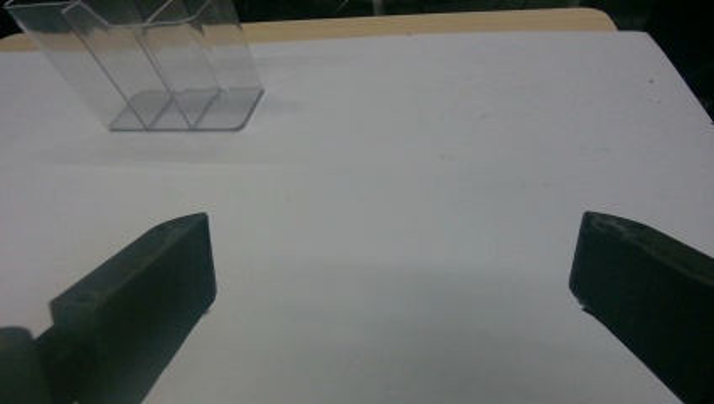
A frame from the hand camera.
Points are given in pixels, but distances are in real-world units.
The spot at pixel (234, 53) and the spot at pixel (415, 17) are 24.0 cm apart.
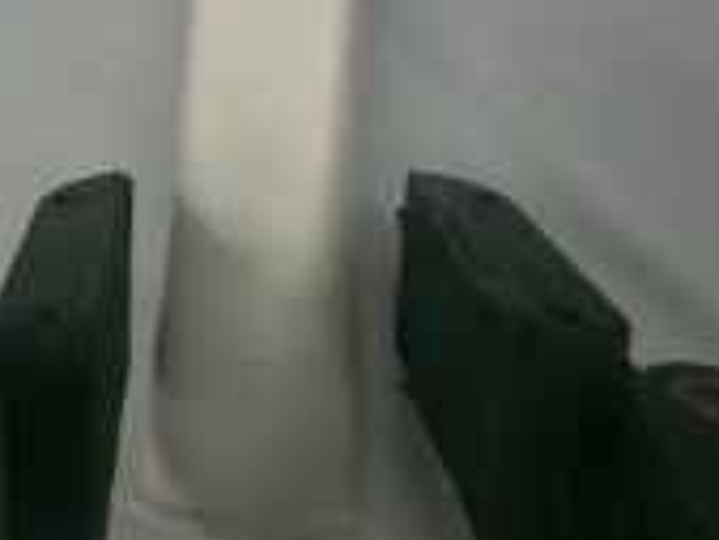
The spot at pixel (453, 418) and the spot at pixel (99, 491) are 3.2 cm apart.
